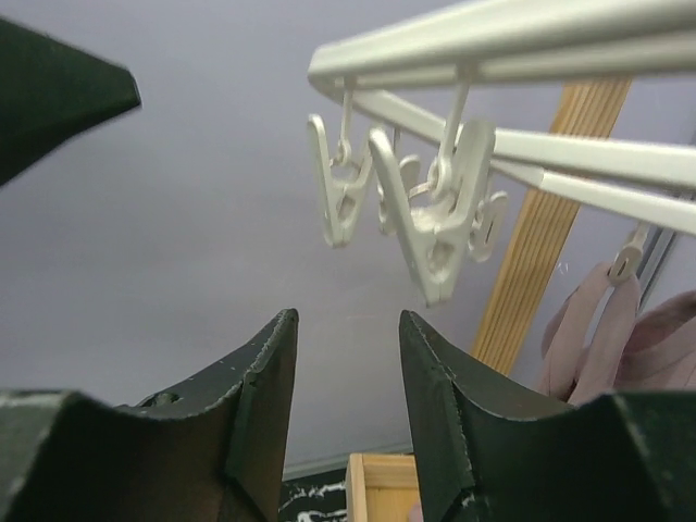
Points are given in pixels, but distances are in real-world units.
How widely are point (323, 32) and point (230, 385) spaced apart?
38.0 centimetres

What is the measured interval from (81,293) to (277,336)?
1.285 feet

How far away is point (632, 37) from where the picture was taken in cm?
6.4

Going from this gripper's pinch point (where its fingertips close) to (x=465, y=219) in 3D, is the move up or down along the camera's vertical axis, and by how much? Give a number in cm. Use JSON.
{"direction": "up", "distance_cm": 3.2}

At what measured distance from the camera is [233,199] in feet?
1.391

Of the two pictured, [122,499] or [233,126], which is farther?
[233,126]

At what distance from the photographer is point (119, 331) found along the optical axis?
0.449 m

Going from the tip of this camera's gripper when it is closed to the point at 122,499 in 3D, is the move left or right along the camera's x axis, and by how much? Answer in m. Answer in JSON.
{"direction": "left", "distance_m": 0.022}

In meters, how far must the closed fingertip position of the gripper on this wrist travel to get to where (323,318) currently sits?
0.379

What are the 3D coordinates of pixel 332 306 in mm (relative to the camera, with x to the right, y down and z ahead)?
(-24, 49, 520)

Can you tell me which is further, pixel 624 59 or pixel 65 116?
pixel 65 116

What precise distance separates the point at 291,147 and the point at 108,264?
8.43 inches

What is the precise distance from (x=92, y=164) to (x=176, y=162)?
0.227 feet

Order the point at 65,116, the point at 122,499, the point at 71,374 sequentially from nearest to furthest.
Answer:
1. the point at 122,499
2. the point at 65,116
3. the point at 71,374

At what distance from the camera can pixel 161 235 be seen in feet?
1.372

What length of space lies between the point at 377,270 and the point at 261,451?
0.431m

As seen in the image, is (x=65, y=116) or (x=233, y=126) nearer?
(x=65, y=116)

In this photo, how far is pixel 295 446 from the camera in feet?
1.957

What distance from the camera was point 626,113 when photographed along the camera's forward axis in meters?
0.537

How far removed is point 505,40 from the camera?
0.083 metres

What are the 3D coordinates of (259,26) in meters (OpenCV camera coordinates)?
(-0.080, -0.206, 0.364)

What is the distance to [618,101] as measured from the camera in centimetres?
32.9

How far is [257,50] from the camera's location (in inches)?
14.63

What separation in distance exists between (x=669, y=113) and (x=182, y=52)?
1.973 ft

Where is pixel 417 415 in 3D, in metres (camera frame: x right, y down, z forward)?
(0.017, 0.040, 0.112)

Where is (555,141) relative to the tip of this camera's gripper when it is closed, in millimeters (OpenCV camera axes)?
(84, -70, 23)

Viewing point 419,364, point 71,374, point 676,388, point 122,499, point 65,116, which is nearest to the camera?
point 122,499
